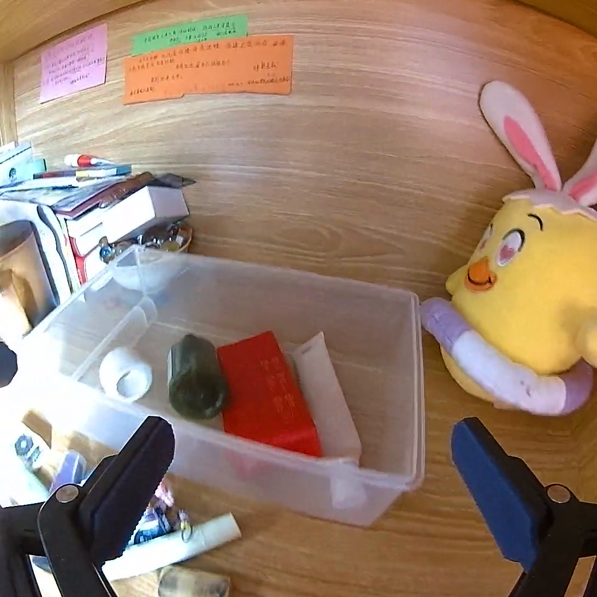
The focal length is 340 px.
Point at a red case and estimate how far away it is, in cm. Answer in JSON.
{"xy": [266, 410], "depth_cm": 21.9}
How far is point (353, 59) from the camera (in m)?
0.235
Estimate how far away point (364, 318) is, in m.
0.273
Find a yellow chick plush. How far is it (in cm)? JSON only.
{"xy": [521, 333], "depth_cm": 19.3}
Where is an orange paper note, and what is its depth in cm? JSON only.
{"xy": [257, 64], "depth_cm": 25.3}
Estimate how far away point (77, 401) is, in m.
0.165
